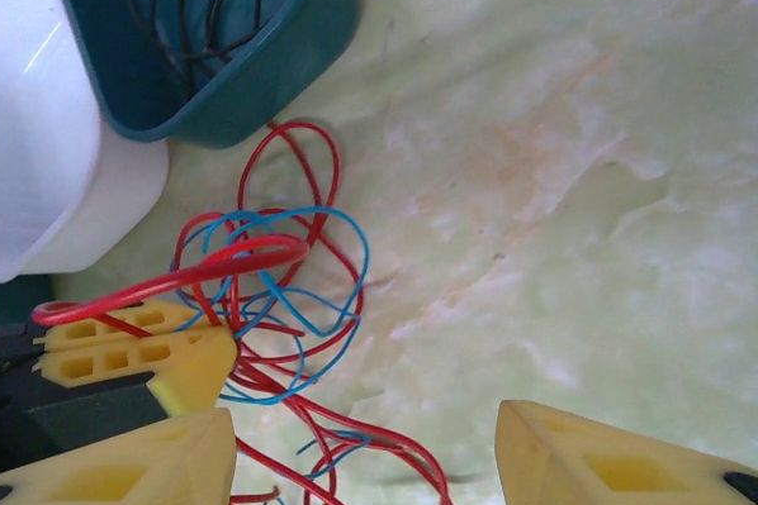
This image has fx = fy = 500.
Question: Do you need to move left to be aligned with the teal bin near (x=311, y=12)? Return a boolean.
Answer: true

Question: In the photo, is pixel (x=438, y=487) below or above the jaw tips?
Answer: below

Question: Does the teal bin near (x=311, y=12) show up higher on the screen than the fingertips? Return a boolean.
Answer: true

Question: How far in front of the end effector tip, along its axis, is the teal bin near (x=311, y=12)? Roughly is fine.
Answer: 0.19 metres

